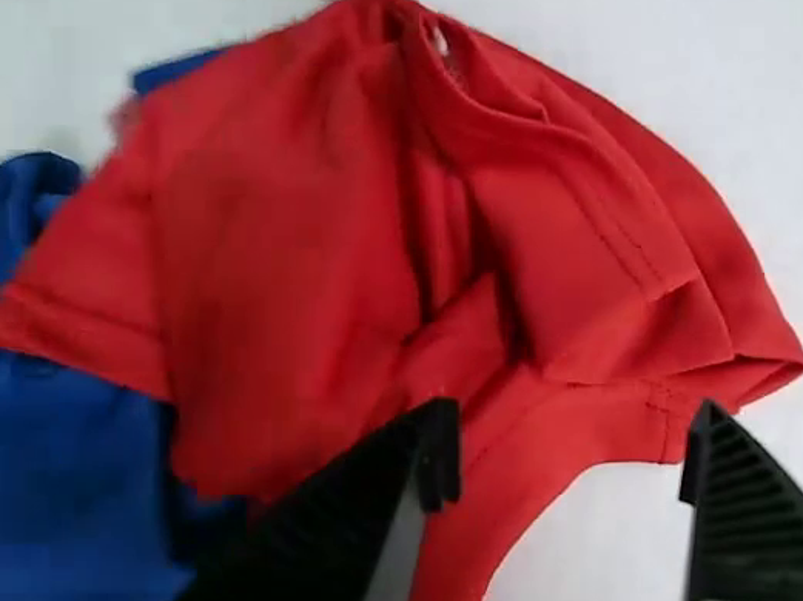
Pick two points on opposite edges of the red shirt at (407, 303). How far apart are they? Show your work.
Actual size ≈ 16.9 cm
Opposite edges: (153, 95), (598, 461)
Size in the image = √((598 - 153)² + (461 - 95)²) = 576 px
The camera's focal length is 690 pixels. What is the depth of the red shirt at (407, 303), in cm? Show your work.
Distance = focal length · actual size / size in the image = 690 · 16.9 / 576 = 20.2 cm
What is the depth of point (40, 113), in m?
0.267
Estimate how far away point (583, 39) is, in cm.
21.8
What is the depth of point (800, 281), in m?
0.195
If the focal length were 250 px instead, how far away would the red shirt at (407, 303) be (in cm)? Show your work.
Distance = focal length · actual size / size in the image = 250 · 16.9 / 576 = 7.3 cm
